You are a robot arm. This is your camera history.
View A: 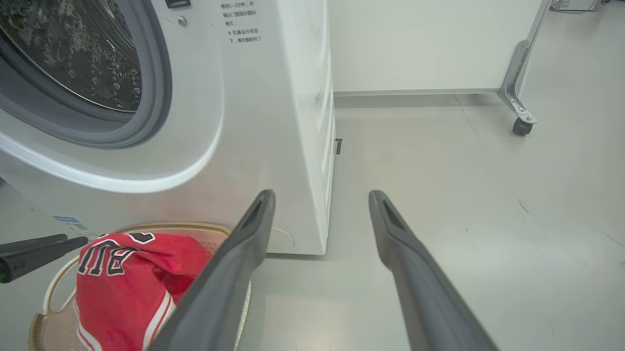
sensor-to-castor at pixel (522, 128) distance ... 686 millimetres
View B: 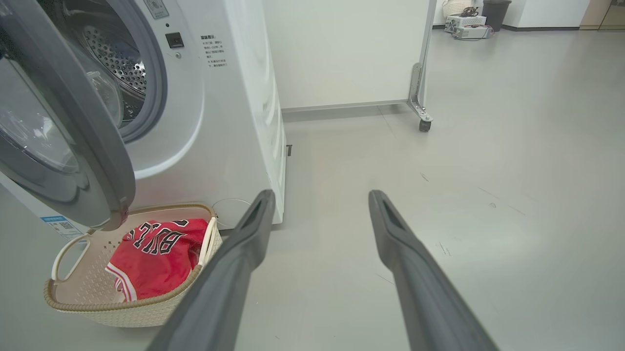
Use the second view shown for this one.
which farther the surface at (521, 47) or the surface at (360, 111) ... the surface at (521, 47)
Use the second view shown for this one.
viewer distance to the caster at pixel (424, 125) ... 945 millimetres
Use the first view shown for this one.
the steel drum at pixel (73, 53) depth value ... 438 millimetres
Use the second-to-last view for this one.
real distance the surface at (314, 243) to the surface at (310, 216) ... 83 millimetres
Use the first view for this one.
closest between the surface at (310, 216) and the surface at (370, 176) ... the surface at (310, 216)
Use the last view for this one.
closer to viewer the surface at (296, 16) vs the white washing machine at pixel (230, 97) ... the white washing machine at pixel (230, 97)
